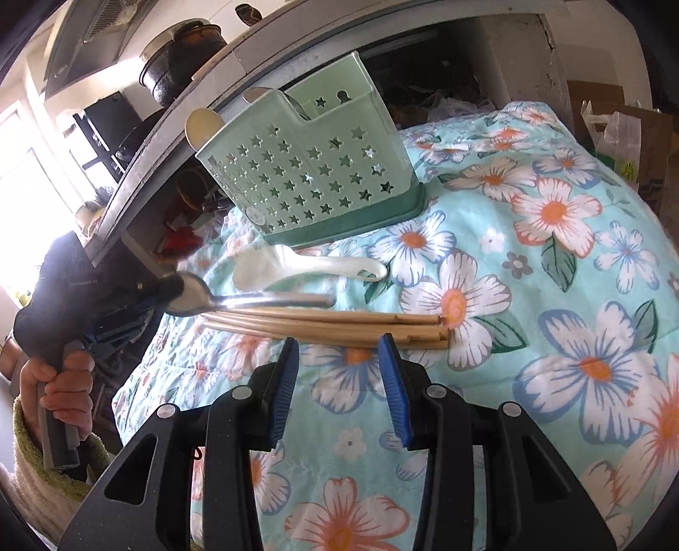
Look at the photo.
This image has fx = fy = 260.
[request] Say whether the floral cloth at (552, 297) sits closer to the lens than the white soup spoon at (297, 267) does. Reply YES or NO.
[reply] YES
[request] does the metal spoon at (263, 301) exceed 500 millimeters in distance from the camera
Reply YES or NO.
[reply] NO
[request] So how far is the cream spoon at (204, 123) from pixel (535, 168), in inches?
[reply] approx. 11.9 inches
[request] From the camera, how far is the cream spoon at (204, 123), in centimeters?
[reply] approx. 20.4 centimeters
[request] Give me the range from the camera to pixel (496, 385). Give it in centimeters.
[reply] approx. 9.3 centimeters
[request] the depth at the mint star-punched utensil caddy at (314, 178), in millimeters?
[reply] approx. 195 millimeters
